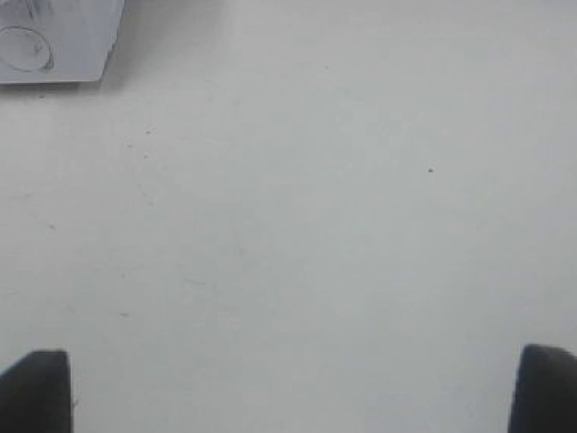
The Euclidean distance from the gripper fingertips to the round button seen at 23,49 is 44 cm.
